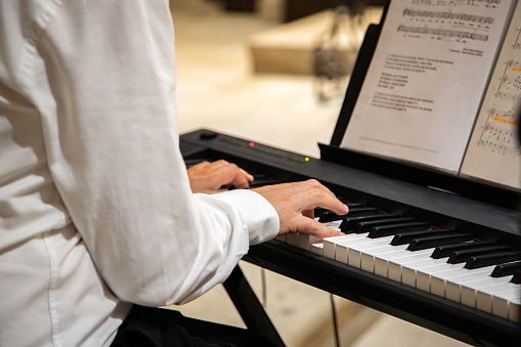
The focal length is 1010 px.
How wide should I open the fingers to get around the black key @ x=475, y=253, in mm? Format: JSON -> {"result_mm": 10}
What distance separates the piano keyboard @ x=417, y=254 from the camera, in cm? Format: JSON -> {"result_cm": 137.9}
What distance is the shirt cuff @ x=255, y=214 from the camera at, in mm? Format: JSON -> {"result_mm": 1318}
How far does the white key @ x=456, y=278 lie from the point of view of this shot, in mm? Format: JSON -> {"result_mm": 1295}
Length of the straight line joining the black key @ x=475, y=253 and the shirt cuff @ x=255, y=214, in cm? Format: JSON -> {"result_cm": 30.6}
